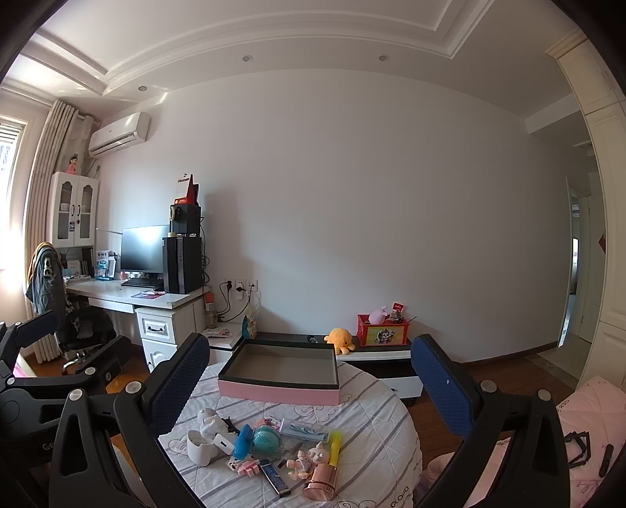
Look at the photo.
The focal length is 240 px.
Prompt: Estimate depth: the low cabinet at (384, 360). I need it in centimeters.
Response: 135 cm

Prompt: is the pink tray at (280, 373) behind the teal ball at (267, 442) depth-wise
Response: yes

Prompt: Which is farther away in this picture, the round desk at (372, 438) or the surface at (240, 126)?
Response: the surface at (240, 126)

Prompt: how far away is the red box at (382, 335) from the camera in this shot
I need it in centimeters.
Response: 152 cm

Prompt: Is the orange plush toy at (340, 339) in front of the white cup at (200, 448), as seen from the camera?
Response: no

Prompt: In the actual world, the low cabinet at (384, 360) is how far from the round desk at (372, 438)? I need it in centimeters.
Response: 106 cm

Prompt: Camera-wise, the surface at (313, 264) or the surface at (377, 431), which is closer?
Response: the surface at (377, 431)

